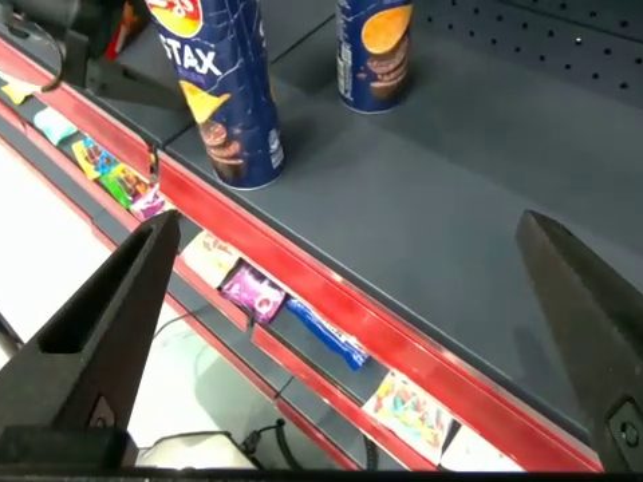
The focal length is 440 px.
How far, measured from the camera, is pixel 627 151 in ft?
1.199

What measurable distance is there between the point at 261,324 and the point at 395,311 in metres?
0.477

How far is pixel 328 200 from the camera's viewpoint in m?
0.357

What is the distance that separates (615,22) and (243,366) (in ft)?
3.355

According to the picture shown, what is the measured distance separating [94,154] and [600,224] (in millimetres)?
977

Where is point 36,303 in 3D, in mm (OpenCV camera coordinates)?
(-918, 201, 1393)

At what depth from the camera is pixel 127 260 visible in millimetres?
101

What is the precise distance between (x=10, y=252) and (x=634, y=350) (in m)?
1.832

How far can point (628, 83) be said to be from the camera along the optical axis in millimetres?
387

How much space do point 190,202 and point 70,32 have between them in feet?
0.518

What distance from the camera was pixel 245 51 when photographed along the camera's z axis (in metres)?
0.263

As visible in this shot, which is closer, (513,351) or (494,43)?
(513,351)

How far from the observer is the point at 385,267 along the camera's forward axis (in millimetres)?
319

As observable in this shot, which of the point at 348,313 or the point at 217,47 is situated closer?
the point at 217,47

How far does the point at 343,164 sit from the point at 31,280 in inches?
57.50

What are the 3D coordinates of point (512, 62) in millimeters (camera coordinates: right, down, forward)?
(188, -177, 438)

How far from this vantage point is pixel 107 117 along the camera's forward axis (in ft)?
1.447

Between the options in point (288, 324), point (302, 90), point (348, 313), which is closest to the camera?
point (348, 313)

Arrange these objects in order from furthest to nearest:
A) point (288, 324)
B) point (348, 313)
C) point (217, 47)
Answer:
point (288, 324), point (348, 313), point (217, 47)

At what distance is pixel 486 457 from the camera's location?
59.6cm

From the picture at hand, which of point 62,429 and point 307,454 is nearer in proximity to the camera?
point 62,429

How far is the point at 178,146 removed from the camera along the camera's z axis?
40.6 centimetres

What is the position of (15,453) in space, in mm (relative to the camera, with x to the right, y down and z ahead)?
(-43, 30, 61)
